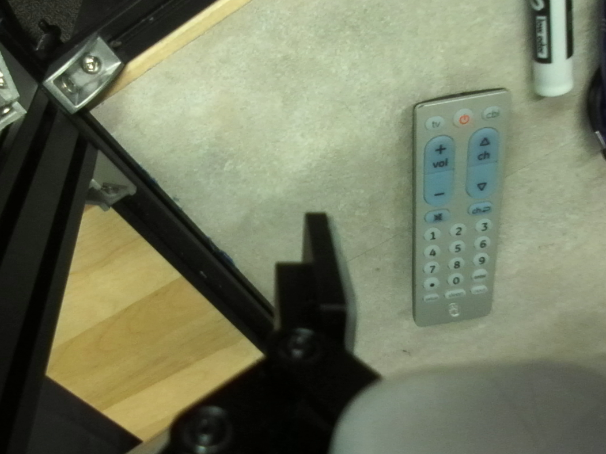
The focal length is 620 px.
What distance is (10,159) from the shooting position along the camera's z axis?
22.3cm

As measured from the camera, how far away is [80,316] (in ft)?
1.249

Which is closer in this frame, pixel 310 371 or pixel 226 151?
pixel 310 371

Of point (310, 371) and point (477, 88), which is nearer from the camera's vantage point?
point (310, 371)

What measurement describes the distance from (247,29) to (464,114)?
0.377 ft

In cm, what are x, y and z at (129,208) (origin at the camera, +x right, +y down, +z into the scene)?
(-9.1, -1.0, 31.4)

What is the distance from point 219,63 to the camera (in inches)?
11.56

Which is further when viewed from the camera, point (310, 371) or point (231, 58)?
point (231, 58)

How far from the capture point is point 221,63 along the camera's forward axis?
29.4 cm

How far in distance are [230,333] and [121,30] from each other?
211 mm

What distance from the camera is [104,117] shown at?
0.300 meters

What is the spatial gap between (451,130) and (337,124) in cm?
5.7

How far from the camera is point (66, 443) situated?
21.24 inches

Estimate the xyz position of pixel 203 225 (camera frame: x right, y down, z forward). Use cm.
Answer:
(-5.8, -0.1, 35.1)

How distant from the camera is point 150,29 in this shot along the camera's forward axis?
0.924ft

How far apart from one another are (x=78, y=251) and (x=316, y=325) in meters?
0.272

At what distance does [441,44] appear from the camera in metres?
0.308

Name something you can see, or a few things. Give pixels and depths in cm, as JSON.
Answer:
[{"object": "slim silver remote", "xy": [455, 251], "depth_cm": 36.1}]
